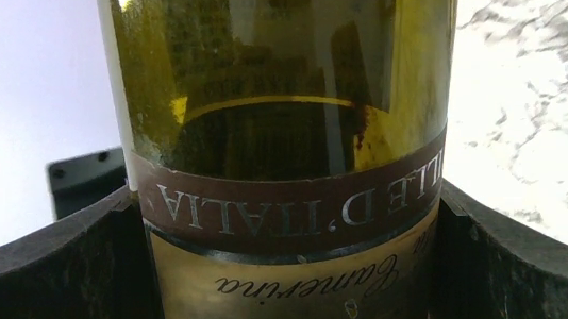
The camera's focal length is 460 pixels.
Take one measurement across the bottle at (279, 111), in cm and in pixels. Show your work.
Real size ≈ 6.6 cm
Edges: (117, 111), (447, 111)
Size in the image = 447 − 117 = 330 px
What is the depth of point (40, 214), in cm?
75.1
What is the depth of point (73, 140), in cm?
75.7
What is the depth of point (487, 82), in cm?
46.0
